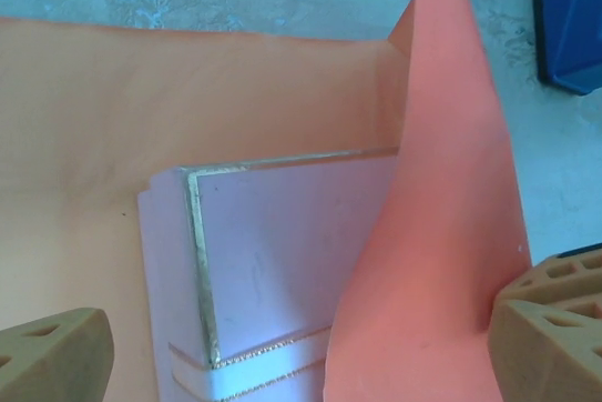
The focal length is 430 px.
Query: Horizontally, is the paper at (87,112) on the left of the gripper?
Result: Yes
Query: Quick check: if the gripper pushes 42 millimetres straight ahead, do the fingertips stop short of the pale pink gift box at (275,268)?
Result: No
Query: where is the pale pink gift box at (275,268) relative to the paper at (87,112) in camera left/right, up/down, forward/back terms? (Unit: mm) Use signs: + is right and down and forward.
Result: (75, 50, -43)
